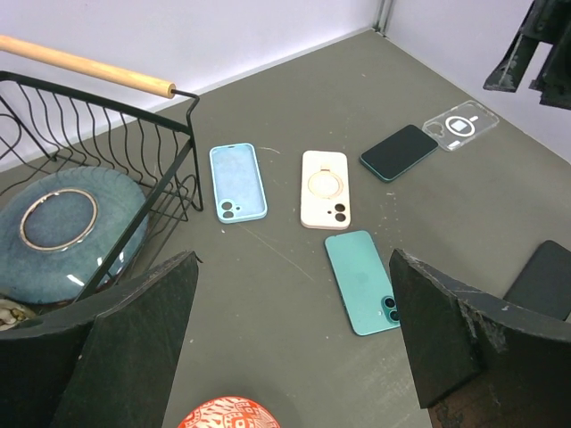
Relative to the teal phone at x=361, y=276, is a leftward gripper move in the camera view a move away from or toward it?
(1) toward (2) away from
(2)
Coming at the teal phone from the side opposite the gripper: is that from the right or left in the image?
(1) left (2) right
(2)
